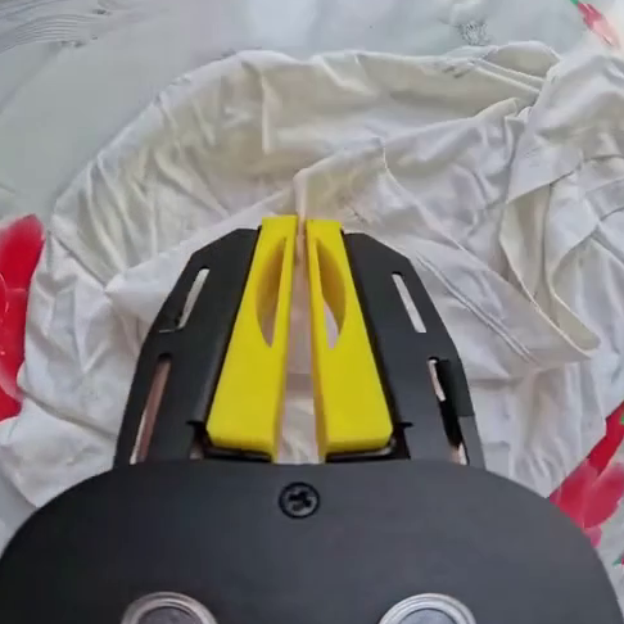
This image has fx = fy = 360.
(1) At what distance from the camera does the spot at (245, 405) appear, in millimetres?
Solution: 72 millimetres
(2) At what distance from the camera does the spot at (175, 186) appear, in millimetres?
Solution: 164 millimetres
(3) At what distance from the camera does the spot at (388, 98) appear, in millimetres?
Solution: 191 millimetres
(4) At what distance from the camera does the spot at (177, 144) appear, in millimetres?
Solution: 158 millimetres
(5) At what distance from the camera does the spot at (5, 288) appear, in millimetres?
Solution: 154 millimetres
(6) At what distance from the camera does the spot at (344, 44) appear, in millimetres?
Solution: 190 millimetres
